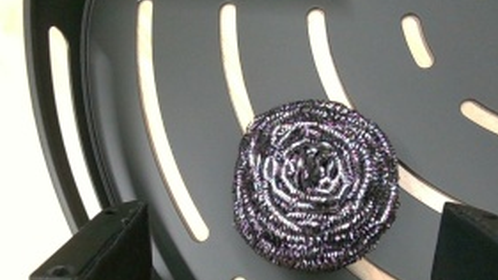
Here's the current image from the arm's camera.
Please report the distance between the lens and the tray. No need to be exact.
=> 158 mm
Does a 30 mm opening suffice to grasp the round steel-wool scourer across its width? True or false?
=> False
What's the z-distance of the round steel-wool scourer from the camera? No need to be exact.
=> 122 mm
